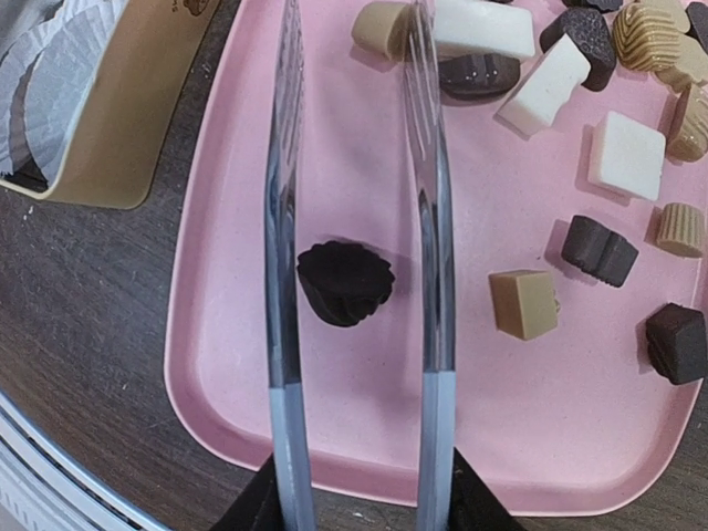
Q1. how far away is the point at 582,229 from the camera in this shot
A1. Somewhere near 10.7 cm.

Q2. Camera distance of the point at 497,444?
A2. 13.0 cm from the camera.

Q3. In this picture, how far from the camera is the point at 644,108?
A3. Roughly 11.7 cm from the viewpoint.

Q4. Tell me: the point at 112,141 or the point at 331,495, which is nearer the camera?
A4. It looks like the point at 112,141 is nearer.

Q5. the depth at the point at 85,168?
A5. The depth is 9.8 cm.

Q6. distance camera the point at 458,101
A6. 12.5 cm, roughly.

Q7. How far is it from the point at 85,168 over to the point at 112,141?
A7. It comes to 1.4 cm.

Q8. How far is the point at 582,229 from the point at 458,101?
A8. 6.3 cm or so.

